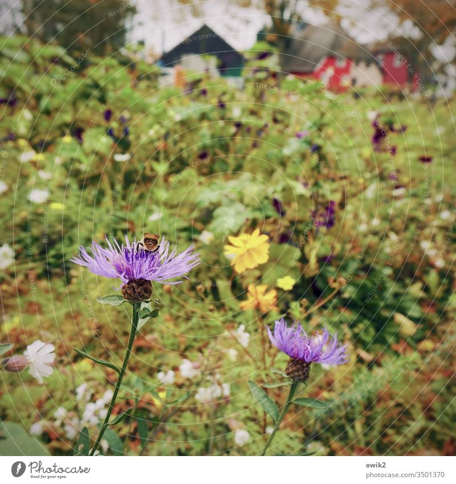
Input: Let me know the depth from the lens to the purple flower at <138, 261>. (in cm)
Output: 27.1 centimetres
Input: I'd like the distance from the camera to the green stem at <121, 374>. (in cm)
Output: 26.6 centimetres
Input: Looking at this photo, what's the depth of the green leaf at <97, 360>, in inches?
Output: 10.1 inches
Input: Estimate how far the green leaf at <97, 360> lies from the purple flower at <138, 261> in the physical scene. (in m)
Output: 0.044 metres
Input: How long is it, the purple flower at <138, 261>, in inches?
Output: 2.2 inches
